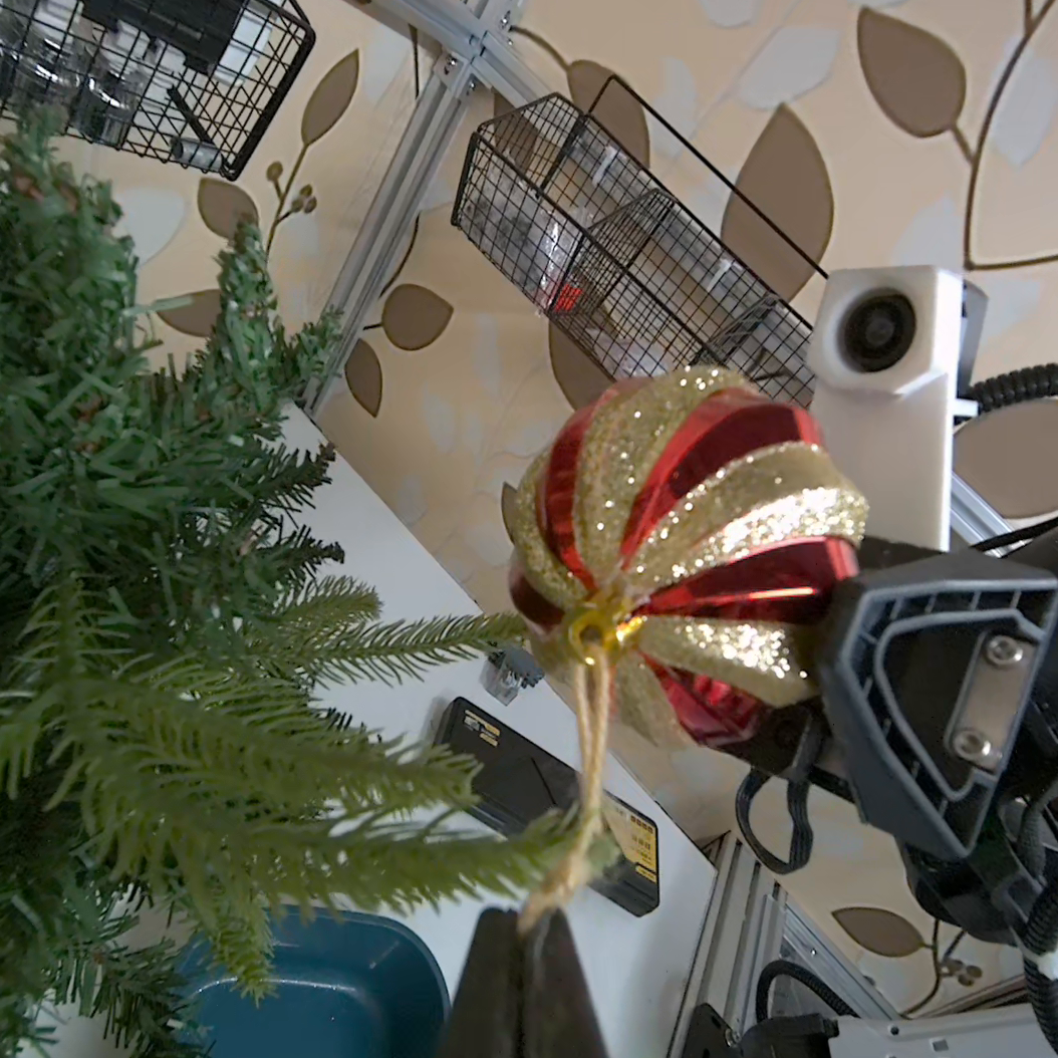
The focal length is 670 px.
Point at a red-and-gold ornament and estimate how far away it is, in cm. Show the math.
Position in the image: (683, 515)
Endpoints: (546, 451), (812, 632)
Apparent size = √((812 − 546)² + (632 − 451)²) = 322 px
True size ≈ 6.9 cm
Distance = focal length × true size ÷ apparent size = 670 × 6.9 ÷ 322 = 14.4 cm
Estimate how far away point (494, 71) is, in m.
0.64
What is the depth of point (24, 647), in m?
0.14
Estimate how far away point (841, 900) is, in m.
0.75
